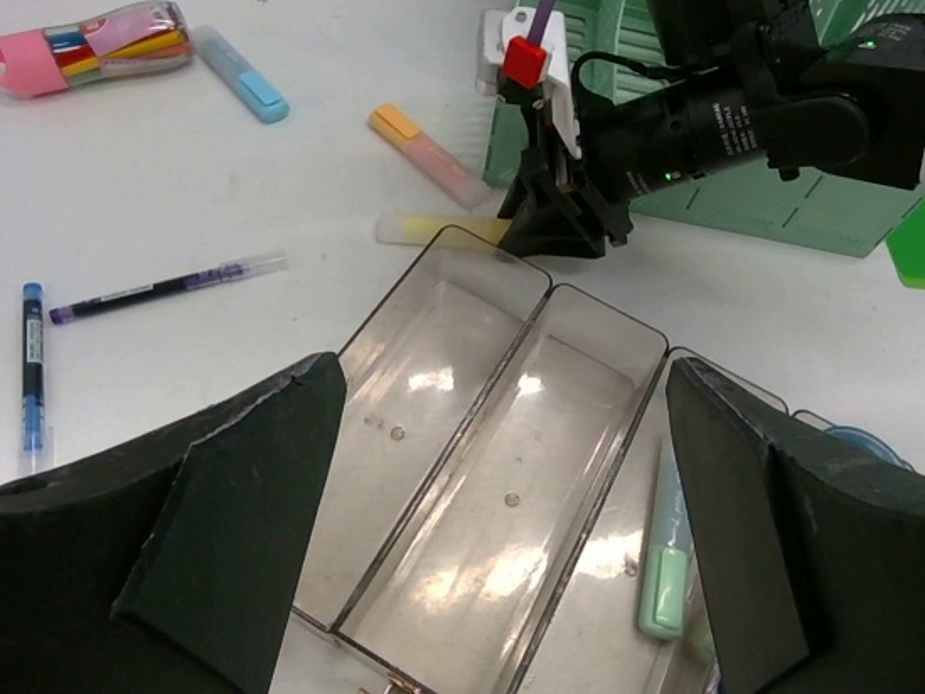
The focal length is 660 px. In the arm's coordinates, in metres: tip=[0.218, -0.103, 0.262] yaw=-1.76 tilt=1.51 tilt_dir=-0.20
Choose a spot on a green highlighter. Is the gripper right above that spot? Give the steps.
Green highlighter: at (668, 558)
Where the gripper would land: (422, 600)
Error right in the picture ~ 0.132 m
Error up in the picture ~ 0.024 m
Picture right, in the arm's axes = (cos(yaw), sin(yaw)) = (cos(-1.76), sin(-1.76)) = (-0.188, -0.982)
Picture up, in the arm's axes = (-sin(yaw), cos(yaw)) = (0.982, -0.188)
Move = error right * picture right + error up * picture up = 0.132 * (-0.188, -0.982) + 0.024 * (0.982, -0.188) = (-0.001, -0.134) m
Goal = tip + move = (0.218, -0.103) + (-0.001, -0.134) = (0.217, -0.237) m
Length of the move = sqrt((-0.001)**2 + (-0.134)**2) = 0.134 m
Lined up (within 0.02 m)? 0.134 >= 0.02, so no
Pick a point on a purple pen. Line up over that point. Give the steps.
Purple pen: at (245, 268)
Where the gripper would land: (422, 600)
Error right in the picture ~ -0.138 m
Error up in the picture ~ 0.198 m
Picture right, in the arm's axes = (cos(yaw), sin(yaw)) = (cos(-1.76), sin(-1.76)) = (-0.188, -0.982)
Picture up, in the arm's axes = (-sin(yaw), cos(yaw)) = (0.982, -0.188)
Move = error right * picture right + error up * picture up = -0.138 * (-0.188, -0.982) + 0.198 * (0.982, -0.188) = (0.220, 0.098) m
Goal = tip + move = (0.218, -0.103) + (0.220, 0.098) = (0.438, -0.005) m
Length of the move = sqrt(0.220**2 + 0.098**2) = 0.241 m
Already lined up (within 0.02 m)? 0.241 >= 0.02, so no
